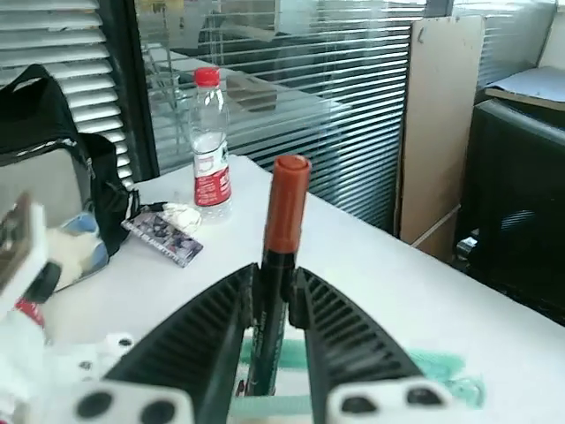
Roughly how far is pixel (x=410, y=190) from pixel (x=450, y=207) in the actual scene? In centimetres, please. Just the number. 34.6
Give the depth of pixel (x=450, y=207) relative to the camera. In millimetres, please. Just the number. 1422
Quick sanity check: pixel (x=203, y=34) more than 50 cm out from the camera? yes
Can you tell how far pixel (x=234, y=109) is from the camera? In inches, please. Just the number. 32.8
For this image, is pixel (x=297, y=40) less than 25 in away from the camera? no
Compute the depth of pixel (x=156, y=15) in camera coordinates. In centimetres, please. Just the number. 65.7
